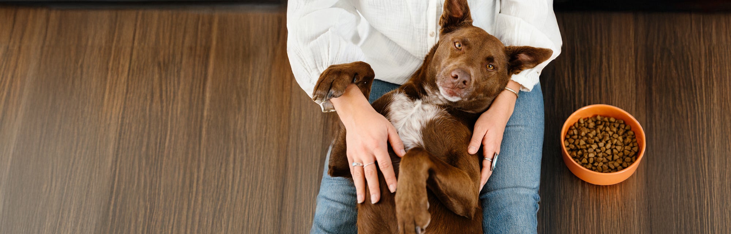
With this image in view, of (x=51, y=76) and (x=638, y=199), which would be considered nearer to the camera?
(x=638, y=199)

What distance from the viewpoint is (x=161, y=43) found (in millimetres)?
2607

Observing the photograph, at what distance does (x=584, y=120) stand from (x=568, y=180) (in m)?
0.31

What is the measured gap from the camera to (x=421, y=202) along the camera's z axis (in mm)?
1341

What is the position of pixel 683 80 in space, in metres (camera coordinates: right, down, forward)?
(1.66, -0.19, 2.35)

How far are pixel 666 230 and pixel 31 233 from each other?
3124mm

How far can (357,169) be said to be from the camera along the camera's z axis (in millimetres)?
1567

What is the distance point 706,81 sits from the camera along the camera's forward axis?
234 cm

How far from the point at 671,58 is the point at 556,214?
1.08 metres

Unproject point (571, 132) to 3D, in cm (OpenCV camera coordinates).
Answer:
(98, 7, 213)

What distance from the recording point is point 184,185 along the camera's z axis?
2338 mm

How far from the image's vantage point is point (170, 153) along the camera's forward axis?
240 cm

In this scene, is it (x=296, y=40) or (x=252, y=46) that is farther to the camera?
(x=252, y=46)

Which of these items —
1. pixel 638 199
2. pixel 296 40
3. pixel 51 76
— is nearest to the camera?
pixel 296 40

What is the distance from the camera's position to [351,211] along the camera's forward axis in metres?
1.74

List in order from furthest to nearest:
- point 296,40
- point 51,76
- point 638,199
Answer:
1. point 51,76
2. point 638,199
3. point 296,40

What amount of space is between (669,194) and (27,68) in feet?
11.4

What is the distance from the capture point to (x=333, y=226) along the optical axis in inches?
68.1

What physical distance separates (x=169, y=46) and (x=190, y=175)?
788 millimetres

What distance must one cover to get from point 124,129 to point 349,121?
4.99 ft

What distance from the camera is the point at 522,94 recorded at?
1849 millimetres

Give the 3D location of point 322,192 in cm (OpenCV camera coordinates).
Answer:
(-17, 31, 182)

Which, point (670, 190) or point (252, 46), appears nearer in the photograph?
point (670, 190)
